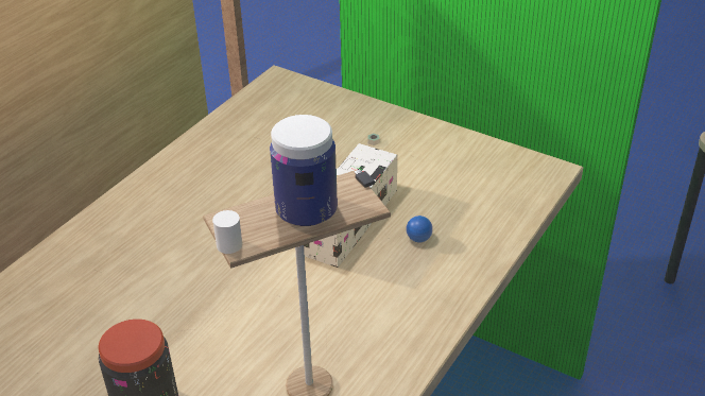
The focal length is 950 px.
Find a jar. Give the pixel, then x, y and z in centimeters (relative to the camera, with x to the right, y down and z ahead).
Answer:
(138, 374), at (-24.3, 20.1, 108.6)

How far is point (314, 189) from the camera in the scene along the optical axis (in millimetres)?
964

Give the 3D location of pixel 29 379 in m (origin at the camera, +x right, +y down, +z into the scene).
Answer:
(-0.409, 0.230, 1.216)

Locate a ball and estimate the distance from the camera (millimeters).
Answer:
[419,228], 1378 millimeters

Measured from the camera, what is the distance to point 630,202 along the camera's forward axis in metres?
2.707

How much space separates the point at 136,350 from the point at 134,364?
1.9cm

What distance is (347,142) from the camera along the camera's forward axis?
1.606 meters

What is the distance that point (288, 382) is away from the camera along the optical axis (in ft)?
3.909

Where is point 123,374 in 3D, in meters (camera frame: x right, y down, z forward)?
(-0.259, 0.200, 1.085)

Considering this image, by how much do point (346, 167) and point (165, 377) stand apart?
45.9 cm

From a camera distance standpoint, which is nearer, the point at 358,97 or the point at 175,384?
the point at 175,384

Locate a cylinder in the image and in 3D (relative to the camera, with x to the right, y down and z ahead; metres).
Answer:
(227, 231), at (-0.124, 0.034, 0.951)

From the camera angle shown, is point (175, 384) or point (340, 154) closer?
point (175, 384)

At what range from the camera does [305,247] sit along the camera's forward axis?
1.373 m

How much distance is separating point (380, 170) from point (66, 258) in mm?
476

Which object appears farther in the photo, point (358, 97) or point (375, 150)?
point (358, 97)

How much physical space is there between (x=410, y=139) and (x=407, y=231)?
265 millimetres

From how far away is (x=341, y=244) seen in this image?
53.20 inches

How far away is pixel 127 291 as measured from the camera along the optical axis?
1337 mm

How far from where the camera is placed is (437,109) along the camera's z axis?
6.493 ft
